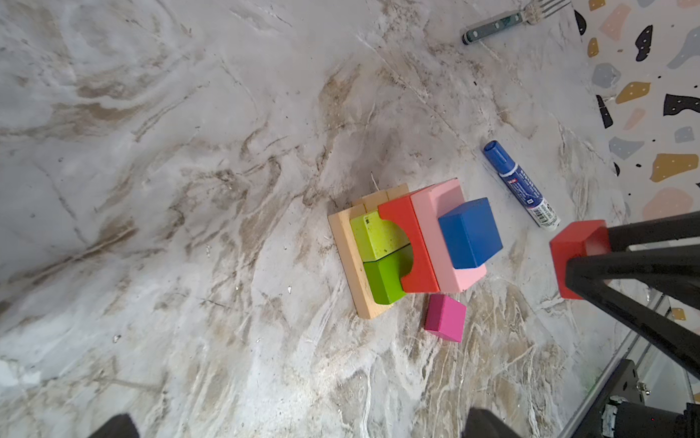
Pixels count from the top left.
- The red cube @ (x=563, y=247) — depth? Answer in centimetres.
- 18.8cm
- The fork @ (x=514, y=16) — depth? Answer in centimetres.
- 44.9cm
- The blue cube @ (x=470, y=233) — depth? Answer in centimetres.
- 19.6cm
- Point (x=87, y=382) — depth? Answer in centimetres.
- 14.8cm
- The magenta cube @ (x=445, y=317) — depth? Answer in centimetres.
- 28.8cm
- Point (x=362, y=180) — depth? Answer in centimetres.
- 27.6cm
